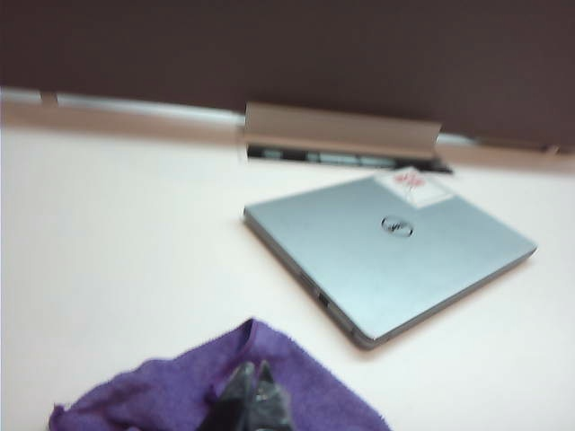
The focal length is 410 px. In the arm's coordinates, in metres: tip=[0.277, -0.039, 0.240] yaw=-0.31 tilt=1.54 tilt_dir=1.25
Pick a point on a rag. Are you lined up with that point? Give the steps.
Rag: at (180, 395)
Where the gripper would land if lowered vertically: below the image
Offset right in the image ≈ -0.046 m
Offset up in the image ≈ 0.124 m
Image right, in the arm's axes = (cos(yaw), sin(yaw)) = (cos(-0.31), sin(-0.31)) = (0.952, -0.305)
Image up, in the arm's axes = (-sin(yaw), cos(yaw)) = (0.305, 0.952)
Move = offset right · image right + offset up · image up = -0.046 · (0.952, -0.305) + 0.124 · (0.305, 0.952) = (-0.006, 0.132) m
Target = tip + move = (0.277, -0.039) + (-0.006, 0.132) = (0.271, 0.093) m
Length of the move = √((-0.006)² + 0.132²) = 0.132 m
Lined up (within 0.02 m)? 0.132 ≥ 0.02, so no
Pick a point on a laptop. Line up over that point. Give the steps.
Laptop: at (394, 250)
Where the gripper would land if lowered vertically: below the image
Offset right in the image ≈ 0.152 m
Offset up in the image ≈ 0.328 m
Image right, in the arm's axes = (cos(yaw), sin(yaw)) = (cos(-0.31), sin(-0.31)) = (0.952, -0.305)
Image up, in the arm's axes = (-sin(yaw), cos(yaw)) = (0.305, 0.952)
Move = offset right · image right + offset up · image up = 0.152 · (0.952, -0.305) + 0.328 · (0.305, 0.952) = (0.245, 0.266) m
Target = tip + move = (0.277, -0.039) + (0.245, 0.266) = (0.522, 0.227) m
Length of the move = √(0.245² + 0.266²) = 0.362 m
Lined up before moving (within 0.02 m)? 0.362 ≥ 0.02, so no
